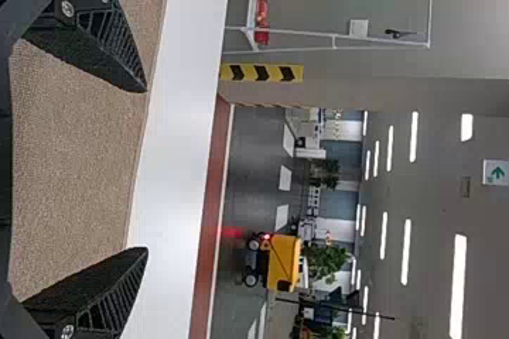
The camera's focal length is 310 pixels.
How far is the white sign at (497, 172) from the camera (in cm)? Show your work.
True size ≈ 22.9 cm
Opposite edges: (497, 160), (497, 185)
Apparent size = 185 - 160 = 25 px
Depth = focal length * true size / apparent size = 310 * 22.9 / 25 = 284.0 cm
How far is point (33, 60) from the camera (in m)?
0.23
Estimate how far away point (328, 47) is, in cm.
205.5
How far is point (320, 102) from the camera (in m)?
2.76
